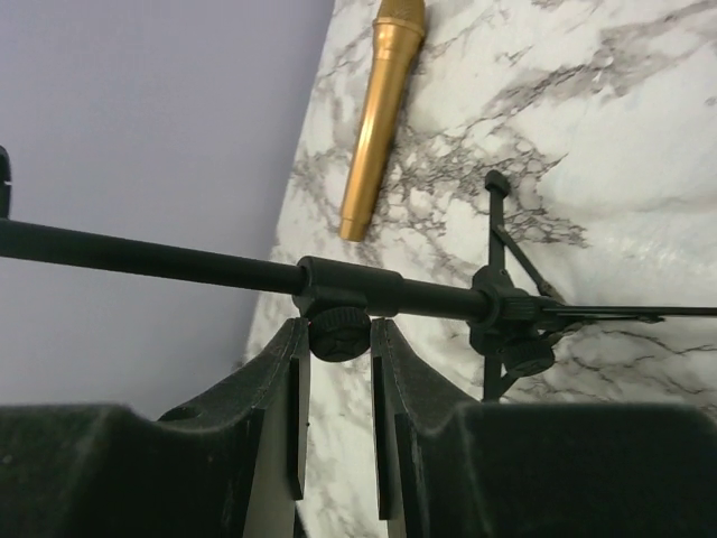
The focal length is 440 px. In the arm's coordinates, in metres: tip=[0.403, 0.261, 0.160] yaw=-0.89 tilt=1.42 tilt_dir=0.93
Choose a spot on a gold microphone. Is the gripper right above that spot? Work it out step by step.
Gold microphone: pixel (399, 25)
Spot straight below the gripper: (517, 356)
Error right in the picture ≈ -0.083 m
Error up in the picture ≈ 0.313 m
Picture right, in the arm's axes = (cos(yaw), sin(yaw)) = (cos(-0.89), sin(-0.89)) = (0.629, -0.777)
Picture up, in the arm's axes = (-sin(yaw), cos(yaw)) = (0.777, 0.629)
Move = error right × picture right + error up × picture up = -0.083 × (0.629, -0.777) + 0.313 × (0.777, 0.629) = (0.191, 0.261) m
New position = tip + move = (0.403, 0.261) + (0.191, 0.261) = (0.594, 0.522) m
Length of the move = √(0.191² + 0.261²) = 0.323 m
Lined up (within 0.02 m)? 0.323 ≥ 0.02, so no
